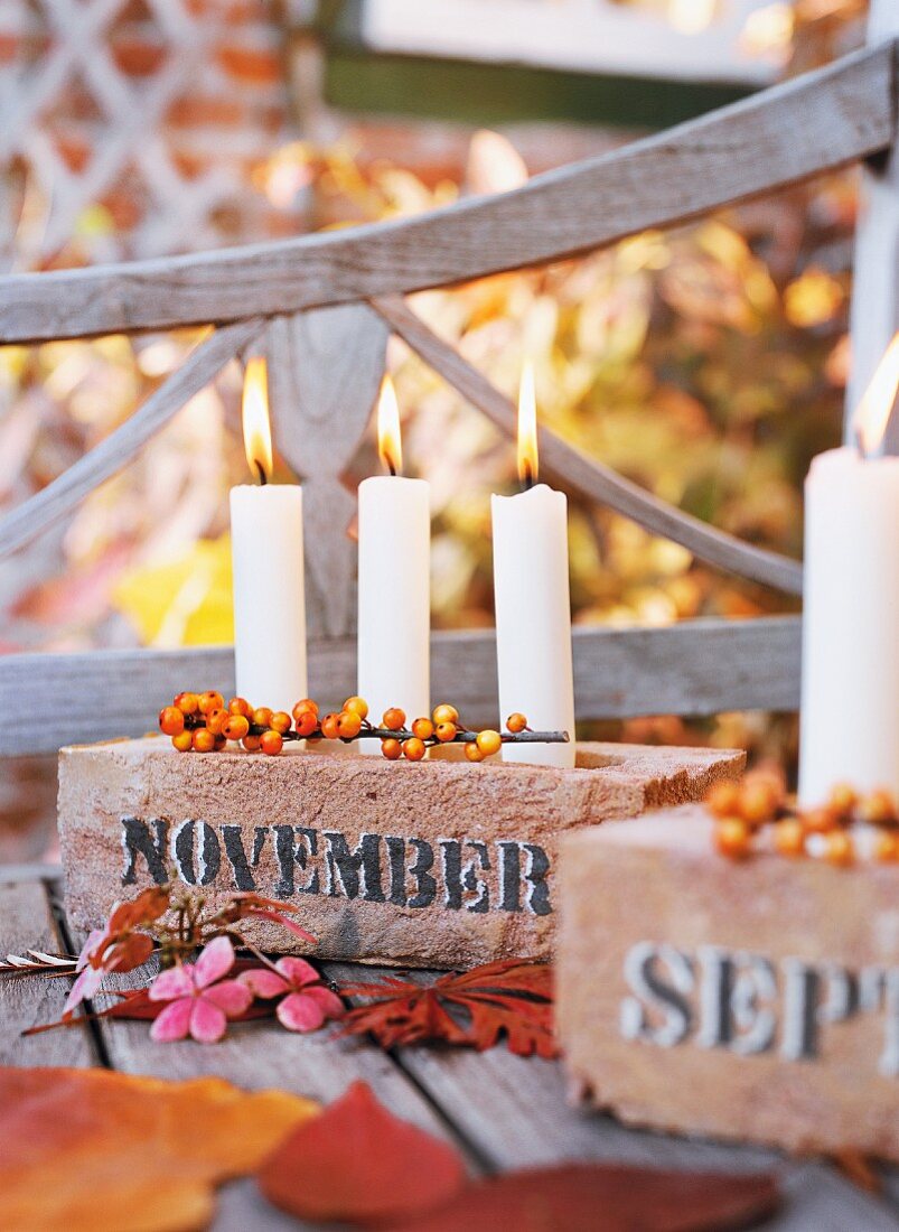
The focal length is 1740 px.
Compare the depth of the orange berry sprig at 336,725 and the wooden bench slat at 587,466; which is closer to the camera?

orange berry sprig

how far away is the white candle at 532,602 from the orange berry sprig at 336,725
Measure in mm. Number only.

72

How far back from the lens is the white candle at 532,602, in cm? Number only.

53.7

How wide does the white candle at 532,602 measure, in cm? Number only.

2.3

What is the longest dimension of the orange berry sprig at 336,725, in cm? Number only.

12.8

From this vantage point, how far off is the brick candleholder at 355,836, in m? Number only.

0.535

